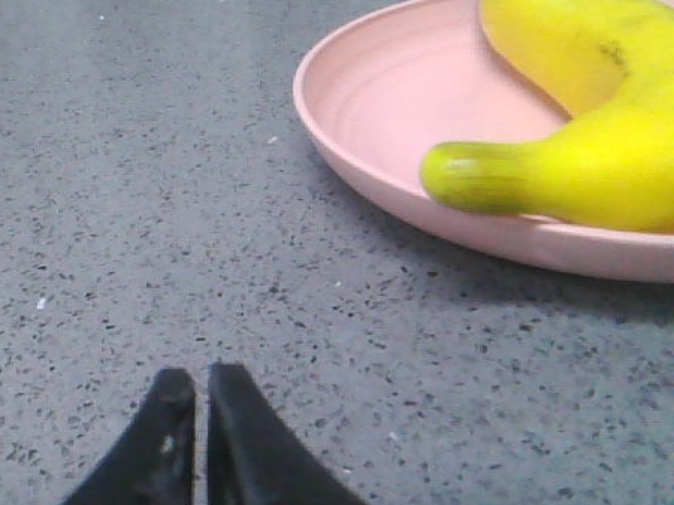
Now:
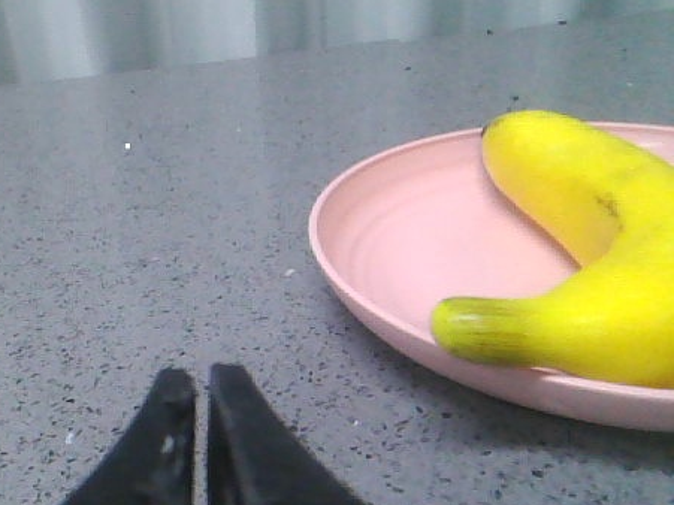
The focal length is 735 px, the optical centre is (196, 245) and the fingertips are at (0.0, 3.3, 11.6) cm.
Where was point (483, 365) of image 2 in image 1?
[474, 214]
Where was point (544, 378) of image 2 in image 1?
[538, 227]
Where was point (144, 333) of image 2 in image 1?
[119, 202]
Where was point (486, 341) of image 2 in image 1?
[479, 185]
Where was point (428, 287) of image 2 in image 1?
[417, 145]
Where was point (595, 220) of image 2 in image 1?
[597, 71]
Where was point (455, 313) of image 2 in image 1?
[446, 157]
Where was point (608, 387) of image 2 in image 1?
[605, 234]
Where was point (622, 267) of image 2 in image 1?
[627, 111]
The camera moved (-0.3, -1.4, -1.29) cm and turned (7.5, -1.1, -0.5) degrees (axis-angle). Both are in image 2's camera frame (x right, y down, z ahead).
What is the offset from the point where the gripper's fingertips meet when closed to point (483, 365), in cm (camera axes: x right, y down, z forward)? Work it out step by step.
Same point in image 1: (474, 214)
Lens distortion: small
Without the rotation = (474, 214) rotated by (-7.5, 1.1, 0.5) degrees = (491, 313)
Disparity in y = 313 − 365 = -52 px
Pixels from centre = 313 − 245 = 68 px
Depth = (focal length × move down − pixels from centre × move ahead) / disparity = (735 × (-1.4) − 68 × (-1.29)) / (-52) = (-1029 − (-87.72)) / (-52) = -941.28 / (-52) = 18.1 cm
Right of the camera = (x − centre x) × depth / focal length = (483 − 196) × 18.1 / 735 = 7.1 cm
Down from the camera = (y − centre y) × depth / focal length = (365 − 245) × 18.1 / 735 = 3.0 cm
Offset = (right, down, depth) − fingertips = (7.1, 3.0, 18.1) − (0.0, 3.3, 11.6) = (7.1, -0.3, 6.5) cm
If I closed now, would that point be between the fingertips? no
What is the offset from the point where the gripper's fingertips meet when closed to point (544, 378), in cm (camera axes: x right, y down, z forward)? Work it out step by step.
Same point in image 1: (538, 227)
Lens distortion: small
Without the rotation = (538, 227) rotated by (-7.5, 1.1, 0.5) degrees = (557, 327)
Disparity in y = 327 − 378 = -51 px
Pixels from centre = 327 − 245 = 82 px
Depth = (focal length × move down − pixels from centre × move ahead) / disparity = (735 × (-1.4) − 82 × (-1.29)) / (-51) = (-1029 − (-105.78)) / (-51) = -923.22 / (-51) = 18.1 cm
Right of the camera = (x − centre x) × depth / focal length = (544 − 196) × 18.1 / 735 = 8.6 cm
Down from the camera = (y − centre y) × depth / focal length = (378 − 245) × 18.1 / 735 = 3.3 cm
Offset = (right, down, depth) − fingertips = (8.6, 3.3, 18.1) − (0.0, 3.3, 11.6) = (8.6, 0.0, 6.5) cm
If I closed now, would that point be between the fingertips? no
